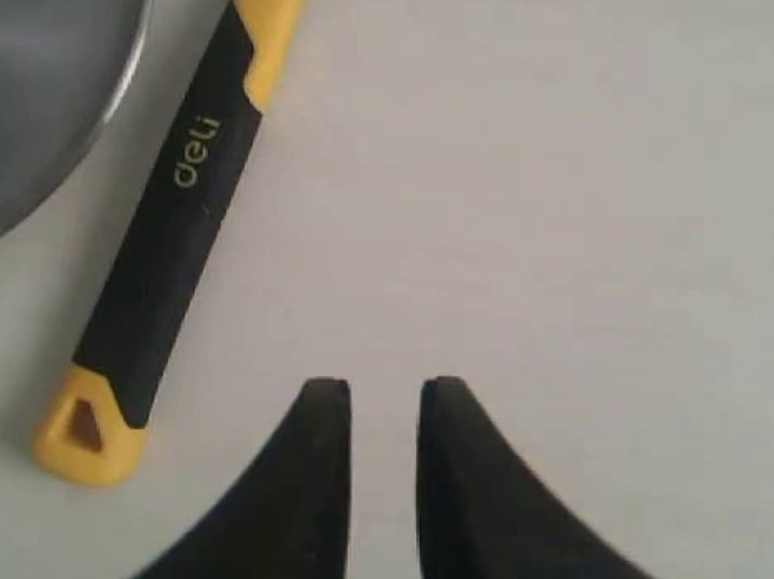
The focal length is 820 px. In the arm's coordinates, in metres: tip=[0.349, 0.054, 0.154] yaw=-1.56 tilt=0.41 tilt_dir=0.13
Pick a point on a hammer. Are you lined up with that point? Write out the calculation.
Hammer: at (90, 435)
Where the gripper would land: (396, 320)
Offset right in the picture: about -0.103 m
Offset up in the picture: about -0.039 m
Picture right, in the arm's axes = (cos(yaw), sin(yaw)) = (cos(-1.56), sin(-1.56)) = (0.011, -1.000)
Picture up, in the arm's axes = (-sin(yaw), cos(yaw)) = (1.000, 0.011)
Move = offset right * picture right + offset up * picture up = -0.103 * (0.011, -1.000) + (-0.039) * (1.000, 0.011) = (-0.040, 0.103) m
Goal = tip + move = (0.349, 0.054) + (-0.040, 0.103) = (0.309, 0.157) m
Distance to move = sqrt((-0.040)^2 + 0.103^2) = 0.110 m
Lined up (within 0.02 m)? 0.110 >= 0.02, so no
